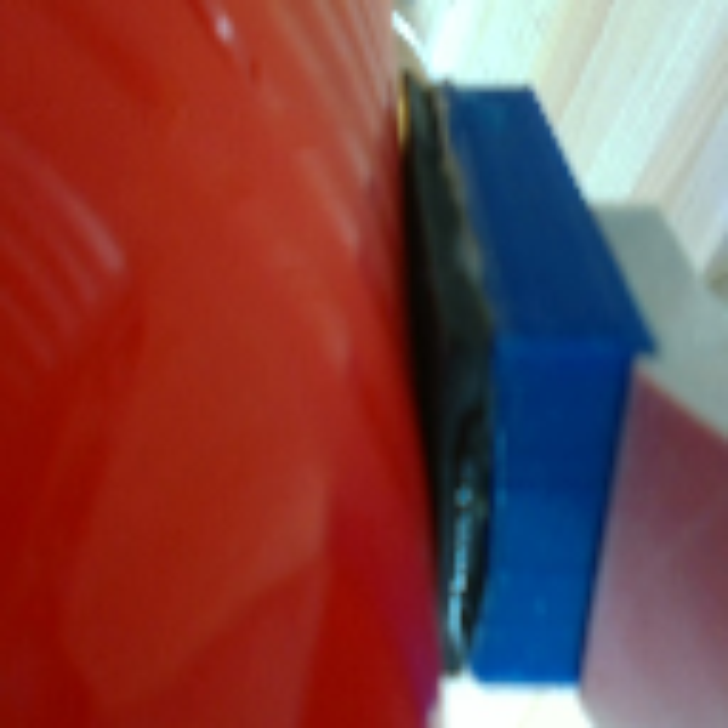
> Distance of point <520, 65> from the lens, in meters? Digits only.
0.417
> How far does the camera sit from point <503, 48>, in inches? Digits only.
16.3
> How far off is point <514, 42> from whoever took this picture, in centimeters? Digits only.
41.2
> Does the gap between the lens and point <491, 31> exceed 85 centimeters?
no
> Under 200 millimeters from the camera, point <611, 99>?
no
